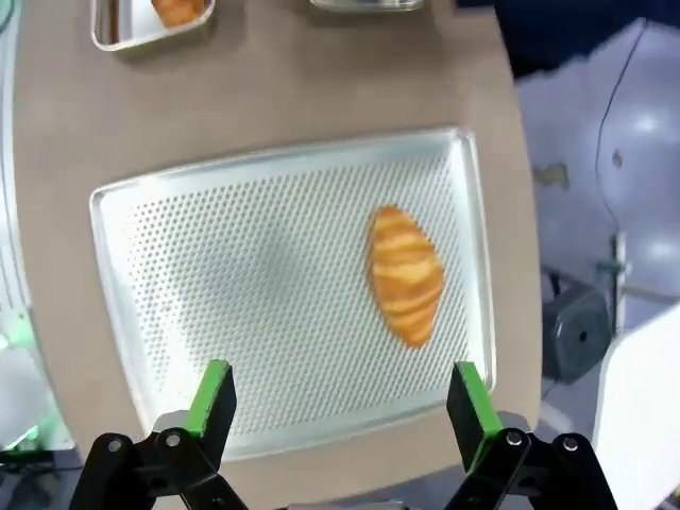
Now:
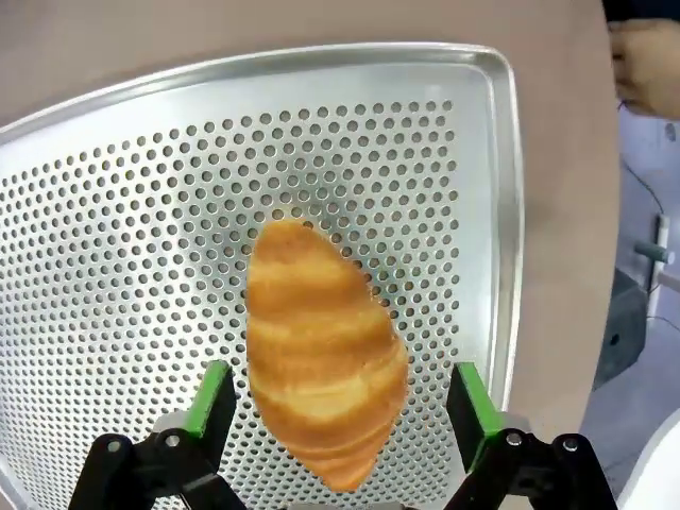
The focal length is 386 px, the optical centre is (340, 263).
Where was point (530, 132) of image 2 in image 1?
[479, 165]
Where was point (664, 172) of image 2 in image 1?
[615, 197]
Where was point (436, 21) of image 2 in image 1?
[435, 120]
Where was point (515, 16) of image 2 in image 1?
[469, 113]
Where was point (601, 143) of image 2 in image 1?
[516, 167]
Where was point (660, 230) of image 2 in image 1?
[617, 246]
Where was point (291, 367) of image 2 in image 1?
[397, 257]
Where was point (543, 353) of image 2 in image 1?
[504, 274]
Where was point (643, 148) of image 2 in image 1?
[593, 179]
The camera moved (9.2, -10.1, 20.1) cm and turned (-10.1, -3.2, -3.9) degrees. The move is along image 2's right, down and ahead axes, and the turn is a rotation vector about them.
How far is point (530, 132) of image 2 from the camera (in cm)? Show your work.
Match in image 1: (479, 165)
Lens distortion: too large to triangulate
Depth by eye ~ 16.9 cm
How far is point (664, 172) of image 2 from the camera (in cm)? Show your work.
Match in image 1: (615, 197)
Lens distortion: too large to triangulate
Depth by eye ~ 114.1 cm
